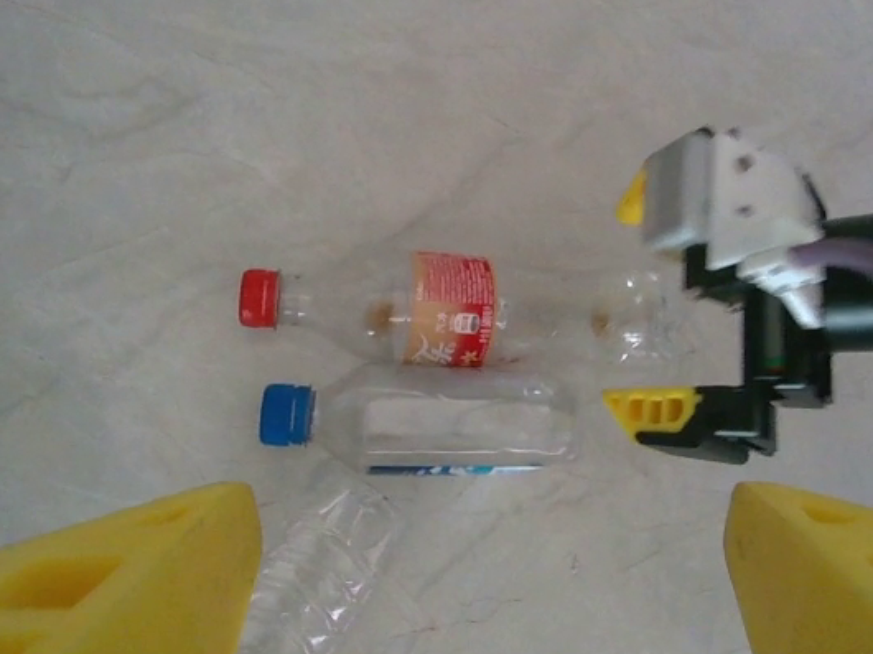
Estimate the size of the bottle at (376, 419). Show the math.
Physical span ~ 16.3 cm
Opposite edges: (261, 419), (574, 419)
Span in the image = 574 - 261 = 313 px
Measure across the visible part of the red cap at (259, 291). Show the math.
Physical span ~ 2.9 cm
Opposite edges: (257, 327), (261, 270)
Span in the image = sqrt((261 - 257)**2 + (327 - 270)**2) = 57 px
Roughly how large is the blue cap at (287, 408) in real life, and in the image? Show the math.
Physical span ~ 2.9 cm
Opposite edges: (284, 445), (289, 384)
Span in the image = sqrt((289 - 284)**2 + (445 - 384)**2) = 61 px
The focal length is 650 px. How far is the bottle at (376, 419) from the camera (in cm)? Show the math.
Depth = focal length * physical span / span in the image = 650 * 16.3 / 313 = 33.8 cm
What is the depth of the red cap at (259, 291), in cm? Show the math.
Depth = focal length * physical span / span in the image = 650 * 2.9 / 57 = 33.1 cm
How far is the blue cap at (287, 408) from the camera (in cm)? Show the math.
Depth = focal length * physical span / span in the image = 650 * 2.9 / 61 = 30.9 cm
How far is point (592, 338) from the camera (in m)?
0.417
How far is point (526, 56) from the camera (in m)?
0.457
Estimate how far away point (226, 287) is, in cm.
35.9
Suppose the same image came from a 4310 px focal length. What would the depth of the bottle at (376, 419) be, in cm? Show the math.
Depth = focal length * physical span / span in the image = 4310 * 16.3 / 313 = 224.5 cm
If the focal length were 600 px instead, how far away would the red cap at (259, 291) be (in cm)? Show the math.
Depth = focal length * physical span / span in the image = 600 * 2.9 / 57 = 30.5 cm
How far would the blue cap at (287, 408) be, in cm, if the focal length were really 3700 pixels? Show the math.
Depth = focal length * physical span / span in the image = 3700 * 2.9 / 61 = 175.9 cm
